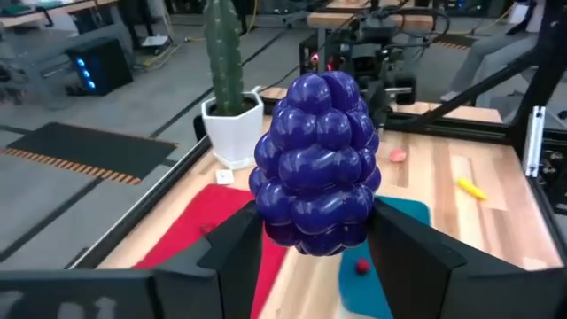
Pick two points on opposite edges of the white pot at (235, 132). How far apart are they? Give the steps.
Real size ≈ 12.4 cm
Edges: (209, 137), (262, 124)
Size in pixels = sqrt((262 - 209)^2 + (137 - 124)^2) = 55 px
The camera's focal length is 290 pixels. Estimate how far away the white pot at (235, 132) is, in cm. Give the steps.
Depth = focal length * real size / size in pixels = 290 * 12.4 / 55 = 65.4 cm
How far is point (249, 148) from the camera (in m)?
0.667
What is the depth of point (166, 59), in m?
3.846
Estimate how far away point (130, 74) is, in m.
3.254
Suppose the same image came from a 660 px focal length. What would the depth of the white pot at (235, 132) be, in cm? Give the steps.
Depth = focal length * real size / size in pixels = 660 * 12.4 / 55 = 148.8 cm
